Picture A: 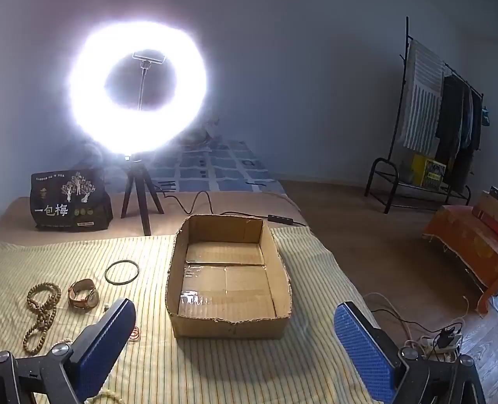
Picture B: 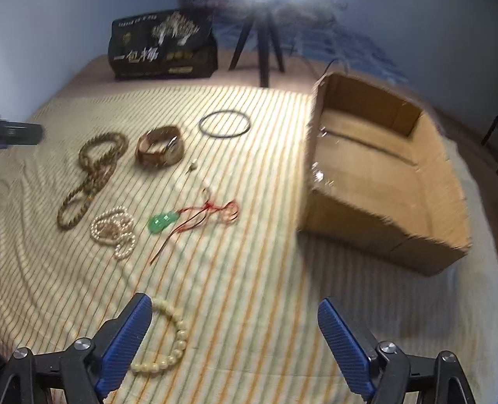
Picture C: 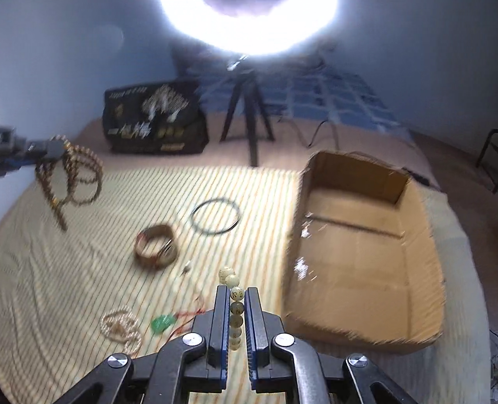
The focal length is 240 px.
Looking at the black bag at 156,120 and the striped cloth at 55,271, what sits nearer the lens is the striped cloth.
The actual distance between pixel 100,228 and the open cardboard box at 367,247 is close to 15.5in.
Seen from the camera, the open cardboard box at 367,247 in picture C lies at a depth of 11.4in.
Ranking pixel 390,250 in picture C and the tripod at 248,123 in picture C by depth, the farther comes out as the tripod at 248,123 in picture C.
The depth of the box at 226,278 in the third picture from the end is 16.5in.
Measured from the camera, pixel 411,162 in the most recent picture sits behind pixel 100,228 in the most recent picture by 6.2in.
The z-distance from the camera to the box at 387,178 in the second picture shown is 10.4in.
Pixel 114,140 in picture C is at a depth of 18.5in.
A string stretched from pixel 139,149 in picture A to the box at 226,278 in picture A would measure 13.6in.
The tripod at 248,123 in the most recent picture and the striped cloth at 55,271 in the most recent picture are 16.0in apart.
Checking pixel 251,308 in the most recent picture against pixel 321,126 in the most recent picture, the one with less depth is pixel 251,308 in the most recent picture.
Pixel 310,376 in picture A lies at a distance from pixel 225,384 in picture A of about 4.5in.
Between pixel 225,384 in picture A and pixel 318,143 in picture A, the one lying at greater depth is pixel 318,143 in picture A.
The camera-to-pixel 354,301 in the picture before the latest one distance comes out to 6.9in.
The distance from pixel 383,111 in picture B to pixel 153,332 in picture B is 16.4in.
